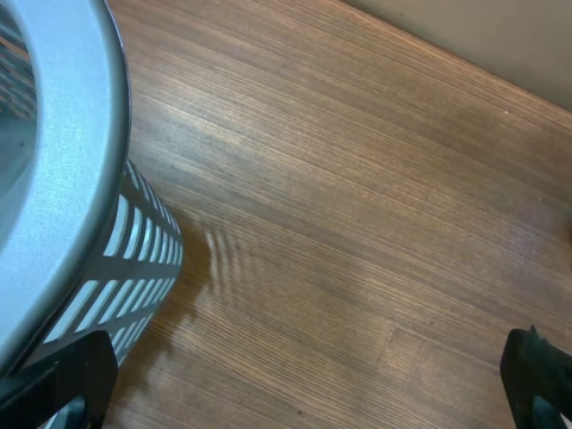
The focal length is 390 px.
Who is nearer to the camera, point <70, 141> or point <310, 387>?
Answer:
point <70, 141>
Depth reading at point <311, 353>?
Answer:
34.9 cm
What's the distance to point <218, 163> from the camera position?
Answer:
38.2 cm
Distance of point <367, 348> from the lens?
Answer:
34.9 cm
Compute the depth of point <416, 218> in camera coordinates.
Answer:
37.0 cm
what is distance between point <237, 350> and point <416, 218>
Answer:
20.9 cm
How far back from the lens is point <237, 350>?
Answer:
35.0 cm
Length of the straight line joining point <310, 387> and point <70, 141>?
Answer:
31.5 cm
